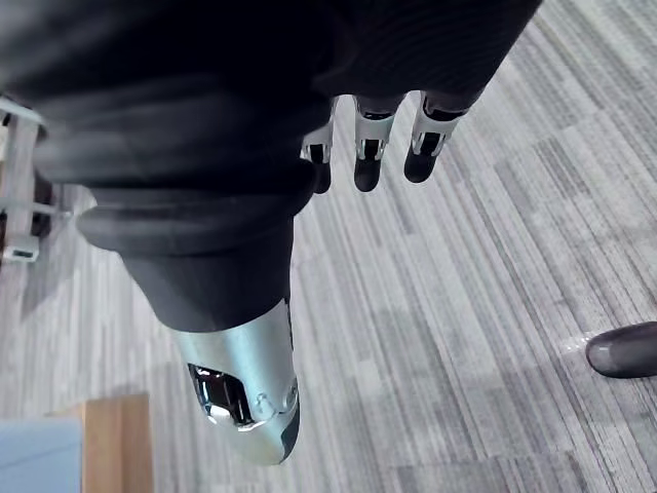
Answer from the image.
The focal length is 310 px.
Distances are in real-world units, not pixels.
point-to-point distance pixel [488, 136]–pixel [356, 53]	68.2 cm.
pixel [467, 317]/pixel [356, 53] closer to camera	Pixel [356, 53].
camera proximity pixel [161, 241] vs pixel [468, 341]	Pixel [161, 241].
